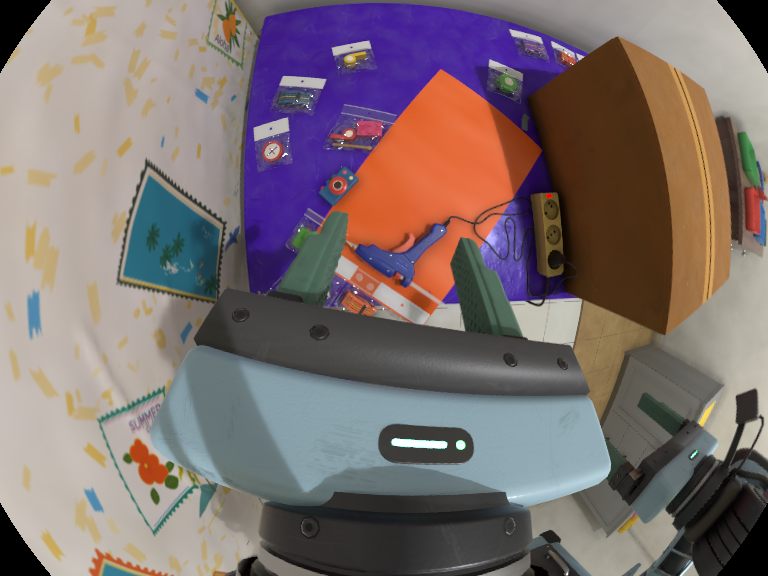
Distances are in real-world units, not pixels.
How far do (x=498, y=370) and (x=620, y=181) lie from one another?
390mm

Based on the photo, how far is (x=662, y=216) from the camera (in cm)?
18.7

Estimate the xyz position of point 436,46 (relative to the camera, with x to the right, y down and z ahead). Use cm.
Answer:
(9.9, -45.4, 34.5)

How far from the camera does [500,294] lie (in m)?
0.109

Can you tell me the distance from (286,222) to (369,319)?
0.401 metres

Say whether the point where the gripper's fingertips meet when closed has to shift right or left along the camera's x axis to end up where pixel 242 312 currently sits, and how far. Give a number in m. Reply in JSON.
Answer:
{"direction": "left", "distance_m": 0.046}

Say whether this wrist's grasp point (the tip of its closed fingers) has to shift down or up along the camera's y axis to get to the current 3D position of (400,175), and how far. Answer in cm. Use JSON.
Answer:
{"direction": "up", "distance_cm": 15.5}

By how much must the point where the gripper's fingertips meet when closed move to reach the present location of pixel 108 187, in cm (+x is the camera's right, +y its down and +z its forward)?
(-29.3, -7.5, 0.1)

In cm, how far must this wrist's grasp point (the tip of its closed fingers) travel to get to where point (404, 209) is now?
28.7

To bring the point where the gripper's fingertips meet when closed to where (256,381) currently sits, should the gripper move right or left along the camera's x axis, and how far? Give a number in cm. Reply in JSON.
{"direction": "left", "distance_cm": 3.6}

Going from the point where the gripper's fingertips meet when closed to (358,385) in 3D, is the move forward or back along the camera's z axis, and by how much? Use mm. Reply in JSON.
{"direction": "back", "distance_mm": 98}

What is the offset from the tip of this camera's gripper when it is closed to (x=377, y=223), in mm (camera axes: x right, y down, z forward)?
(-21, -76, 272)

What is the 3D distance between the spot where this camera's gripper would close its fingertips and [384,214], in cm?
28.4

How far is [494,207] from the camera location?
16.39 inches

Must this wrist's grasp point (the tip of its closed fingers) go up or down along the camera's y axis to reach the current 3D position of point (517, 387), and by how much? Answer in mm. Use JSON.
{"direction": "down", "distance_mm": 53}

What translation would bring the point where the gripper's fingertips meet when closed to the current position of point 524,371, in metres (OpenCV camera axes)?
(0.027, 0.051, -0.088)

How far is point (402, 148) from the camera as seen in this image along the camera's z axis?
394 millimetres

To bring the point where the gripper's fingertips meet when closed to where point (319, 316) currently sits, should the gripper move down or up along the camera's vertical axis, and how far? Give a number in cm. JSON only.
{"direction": "down", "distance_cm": 3.5}

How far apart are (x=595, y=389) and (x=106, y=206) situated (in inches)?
85.93

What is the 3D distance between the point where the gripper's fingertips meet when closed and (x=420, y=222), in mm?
289
